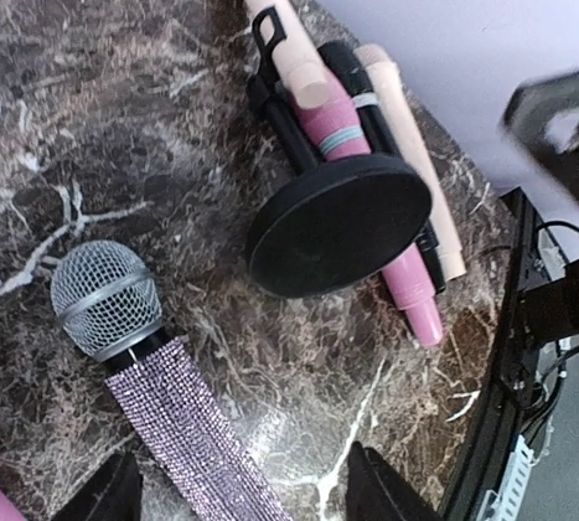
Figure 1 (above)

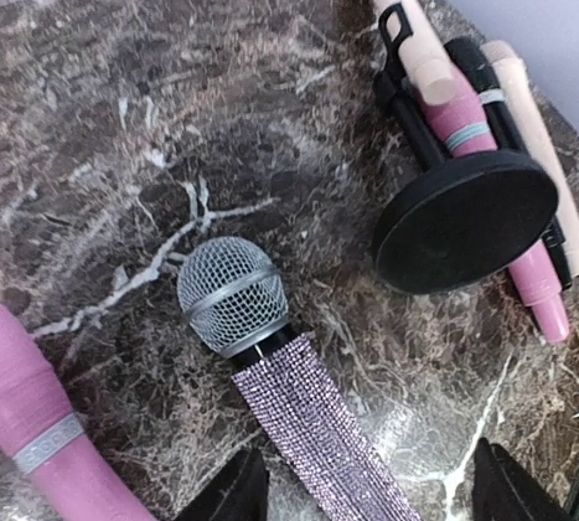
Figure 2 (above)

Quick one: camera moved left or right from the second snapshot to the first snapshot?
right

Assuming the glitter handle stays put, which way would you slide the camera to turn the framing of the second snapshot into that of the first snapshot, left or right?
right

